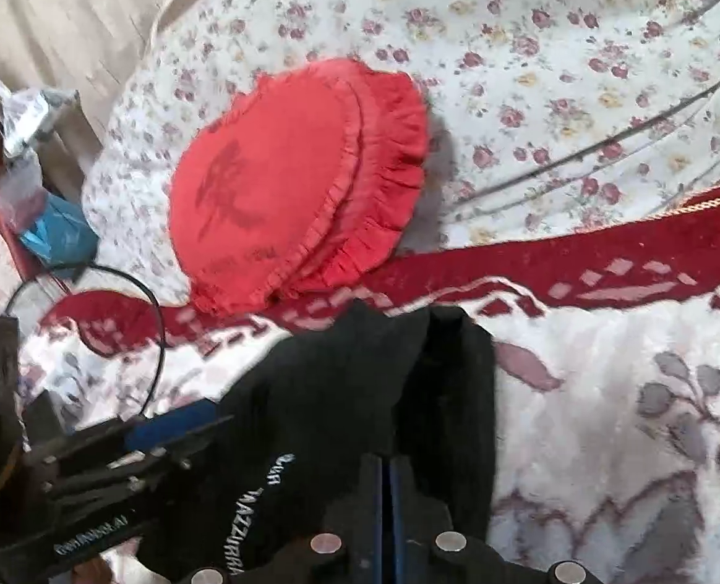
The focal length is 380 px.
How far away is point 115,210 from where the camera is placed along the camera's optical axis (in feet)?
2.575

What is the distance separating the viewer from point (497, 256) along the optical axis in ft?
1.127

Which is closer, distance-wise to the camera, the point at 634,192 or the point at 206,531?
the point at 206,531

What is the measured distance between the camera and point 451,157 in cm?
42.7

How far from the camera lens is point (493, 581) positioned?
5.2 centimetres

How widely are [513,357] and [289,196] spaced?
293 millimetres

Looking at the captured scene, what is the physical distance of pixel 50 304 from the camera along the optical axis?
3.935 ft

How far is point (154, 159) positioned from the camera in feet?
2.307

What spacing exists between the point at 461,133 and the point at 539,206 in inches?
4.91

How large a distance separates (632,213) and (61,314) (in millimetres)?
1014

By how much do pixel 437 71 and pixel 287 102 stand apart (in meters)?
0.192

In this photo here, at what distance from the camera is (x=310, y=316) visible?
1.254ft

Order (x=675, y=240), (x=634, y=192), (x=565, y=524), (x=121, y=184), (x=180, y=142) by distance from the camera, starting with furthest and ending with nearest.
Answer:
(x=121, y=184), (x=180, y=142), (x=634, y=192), (x=675, y=240), (x=565, y=524)

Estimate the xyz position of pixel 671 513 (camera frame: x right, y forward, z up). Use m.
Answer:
(0.142, 0.106, -0.091)

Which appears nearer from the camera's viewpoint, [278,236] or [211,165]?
[278,236]

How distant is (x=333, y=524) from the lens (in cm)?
7.7

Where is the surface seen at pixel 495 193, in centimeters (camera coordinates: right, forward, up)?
(15.4, 41.5, 12.0)

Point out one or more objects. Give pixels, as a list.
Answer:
- pants (324,402)
